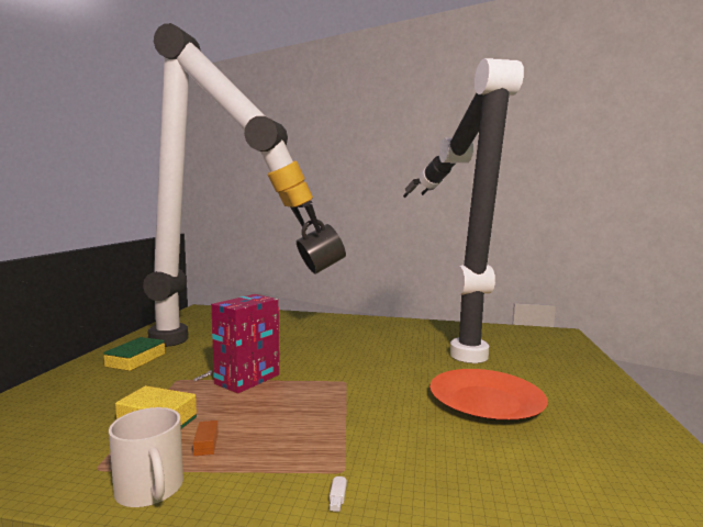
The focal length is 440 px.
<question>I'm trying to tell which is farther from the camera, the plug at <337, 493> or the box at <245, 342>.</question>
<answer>box</answer>
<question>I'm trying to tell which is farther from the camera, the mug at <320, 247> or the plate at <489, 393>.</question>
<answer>mug</answer>
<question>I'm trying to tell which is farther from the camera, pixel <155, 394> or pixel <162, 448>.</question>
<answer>pixel <155, 394></answer>
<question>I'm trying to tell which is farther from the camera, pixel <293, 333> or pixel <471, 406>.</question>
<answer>pixel <293, 333></answer>
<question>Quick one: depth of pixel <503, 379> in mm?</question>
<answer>852</answer>
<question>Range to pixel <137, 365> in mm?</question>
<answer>920</answer>
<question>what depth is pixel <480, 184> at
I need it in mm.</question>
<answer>898</answer>
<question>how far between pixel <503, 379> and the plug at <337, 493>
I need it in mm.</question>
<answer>451</answer>
